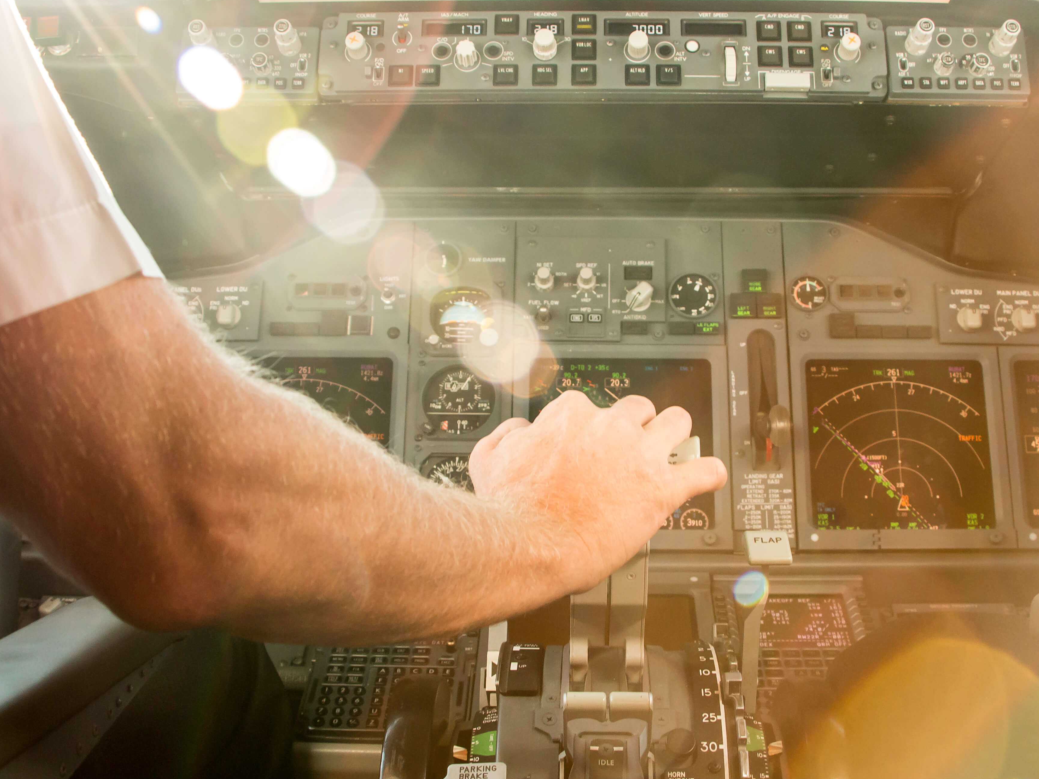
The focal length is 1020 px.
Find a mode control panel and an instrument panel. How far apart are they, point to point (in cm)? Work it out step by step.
Mode control panel: pixel (602, 55), depth ≈ 79.4 cm
Instrument panel: pixel (725, 345), depth ≈ 92.5 cm
Offset across the image ≈ 25.1 cm
Depth offset = 92.5 - 79.4 = 13.1 cm
Distance = √(offset across the image² + depth offset²) = √(25.1² + 13.1²) = 28.3 cm
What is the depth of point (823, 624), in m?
0.857
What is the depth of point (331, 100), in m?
0.811
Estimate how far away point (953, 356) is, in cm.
92.0
